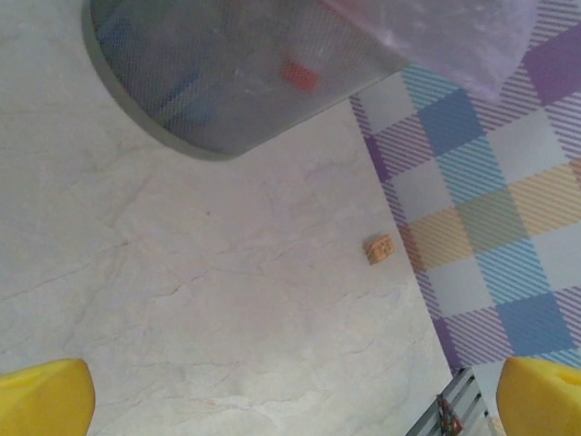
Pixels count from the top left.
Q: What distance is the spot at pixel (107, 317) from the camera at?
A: I'd estimate 30 centimetres.
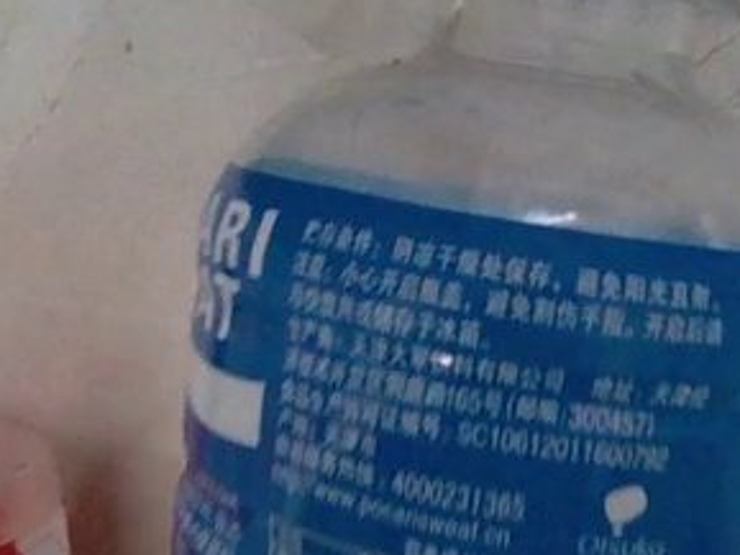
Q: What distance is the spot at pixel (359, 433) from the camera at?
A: I'd estimate 8 centimetres.
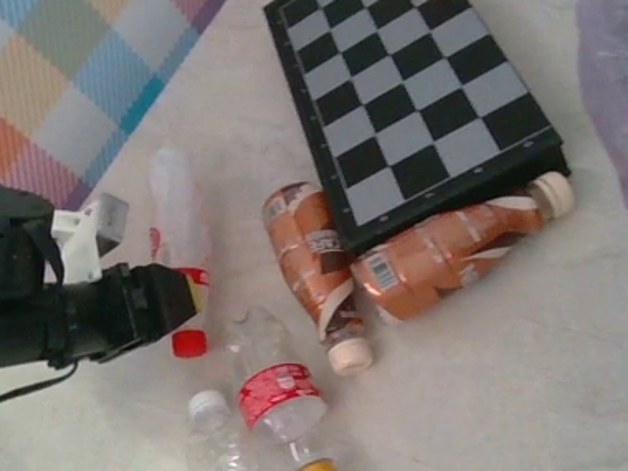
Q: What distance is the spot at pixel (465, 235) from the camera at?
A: I'd estimate 46 centimetres.
